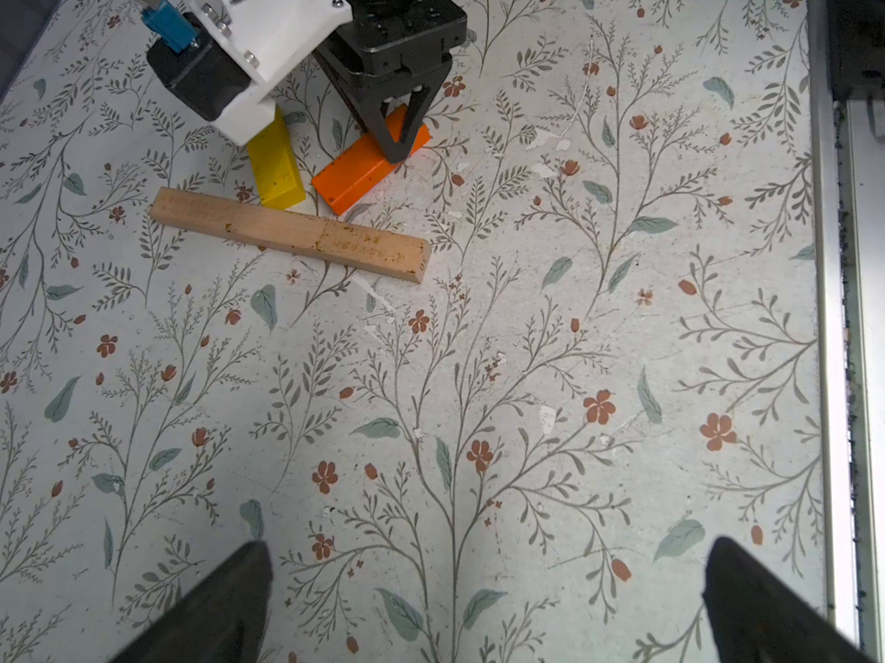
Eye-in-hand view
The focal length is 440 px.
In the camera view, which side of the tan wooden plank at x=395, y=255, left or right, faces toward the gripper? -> right
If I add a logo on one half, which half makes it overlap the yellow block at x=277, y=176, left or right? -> left
